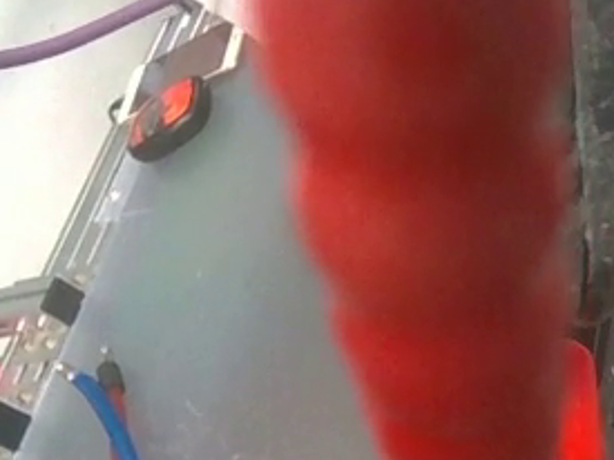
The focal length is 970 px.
Determine whether point (97, 420) or point (50, 324) is closer to the camera.
Answer:
Point (97, 420).
camera to point (135, 184) longer than camera to point (141, 333)?
Answer:
Yes.
depth from camera for point (41, 445)
Give it in cm.
Answer:
~75.4 centimeters.
How far from the camera would you say point (70, 280) is, in cm?
Answer:
~85.4 centimeters.
